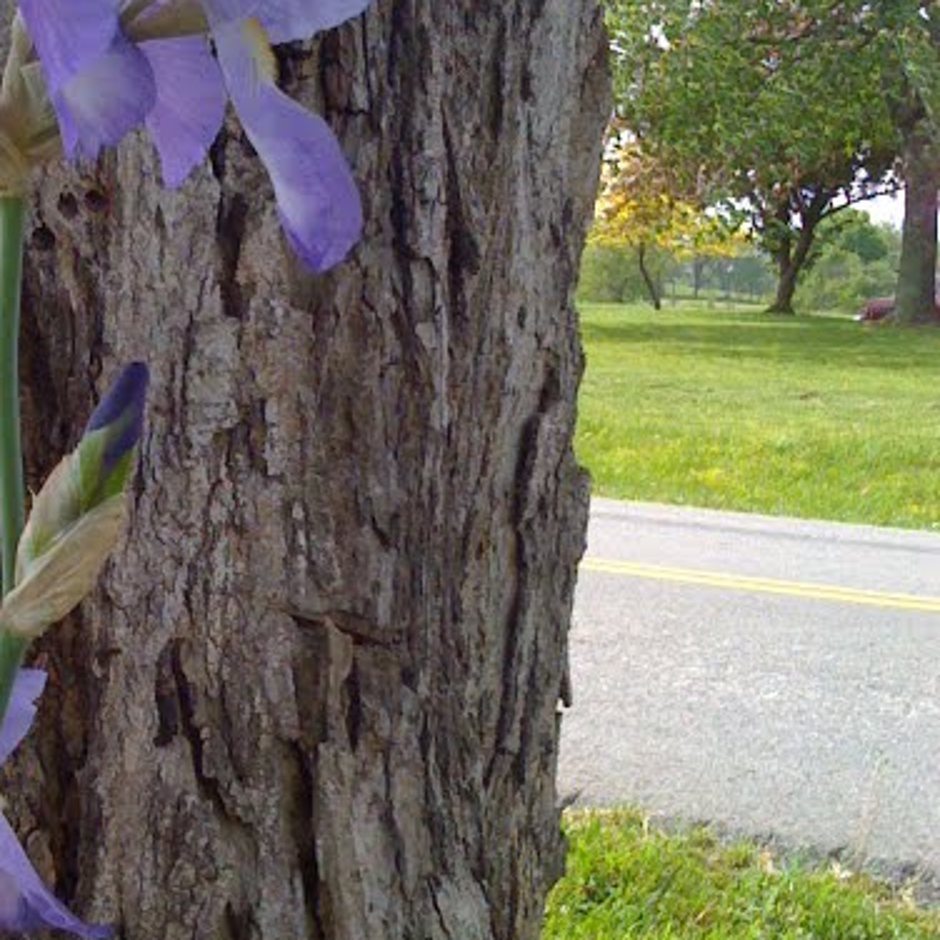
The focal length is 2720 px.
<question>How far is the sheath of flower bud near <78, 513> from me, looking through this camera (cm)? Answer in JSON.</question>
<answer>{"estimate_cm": 58.9}</answer>
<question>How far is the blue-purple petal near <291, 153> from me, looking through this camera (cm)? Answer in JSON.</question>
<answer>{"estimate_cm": 60.4}</answer>
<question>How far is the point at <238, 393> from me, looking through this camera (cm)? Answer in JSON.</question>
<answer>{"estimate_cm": 87.9}</answer>
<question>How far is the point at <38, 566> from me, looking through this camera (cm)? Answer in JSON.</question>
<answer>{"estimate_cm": 58.8}</answer>
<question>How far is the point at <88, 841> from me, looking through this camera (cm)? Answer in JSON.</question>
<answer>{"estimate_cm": 88.2}</answer>
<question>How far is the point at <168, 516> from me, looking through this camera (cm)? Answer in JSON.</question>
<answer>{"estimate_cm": 87.9}</answer>
